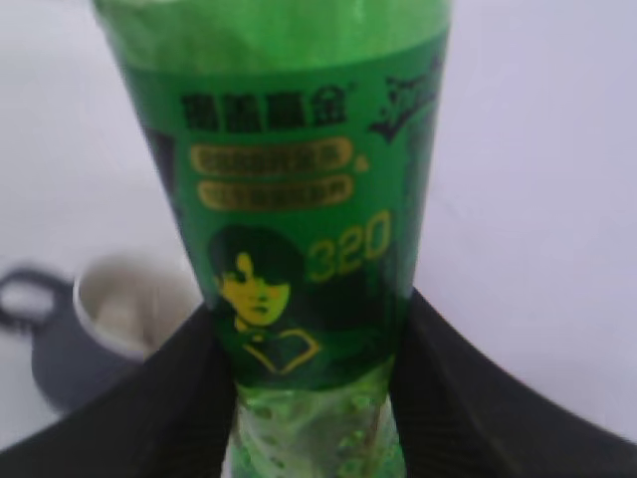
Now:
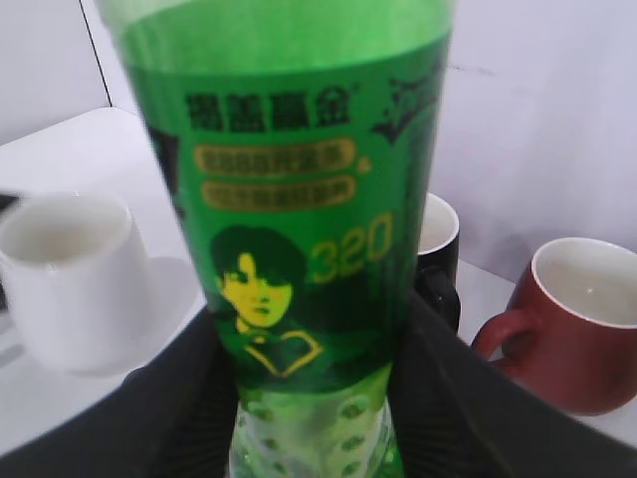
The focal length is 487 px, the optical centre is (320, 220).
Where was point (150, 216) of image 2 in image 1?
[90, 191]
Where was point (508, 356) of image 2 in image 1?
hidden
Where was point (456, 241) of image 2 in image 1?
hidden
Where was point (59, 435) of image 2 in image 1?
on the gripper
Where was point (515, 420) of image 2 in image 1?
on the gripper
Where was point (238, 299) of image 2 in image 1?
moved
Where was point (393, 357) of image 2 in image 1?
on the gripper
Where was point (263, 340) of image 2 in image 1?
moved
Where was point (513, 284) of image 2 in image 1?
hidden
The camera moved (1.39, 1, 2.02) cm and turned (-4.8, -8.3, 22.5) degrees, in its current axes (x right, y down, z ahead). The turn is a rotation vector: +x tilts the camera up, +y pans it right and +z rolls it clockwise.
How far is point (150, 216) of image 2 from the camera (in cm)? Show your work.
Same point in image 1: (90, 191)
Lens distortion: small
Without the rotation = (90, 191) rotated by (4.8, 8.3, -22.5) degrees = (168, 226)
Parallax in x = 168 - 150 = 18 px
Pixels from centre = 168 - 320 = -152 px
Depth = (focal length * move right - pixels from centre * move ahead) / parallax = (487 * 1.39 - (-152) * 2.02) / 18 = (676.93 - (-307.04)) / 18 = 983.97 / 18 = 54.7 cm
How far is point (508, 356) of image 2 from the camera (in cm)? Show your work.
Same point in image 1: hidden, so can't triangulate
Estimated depth ~ 33.7 cm
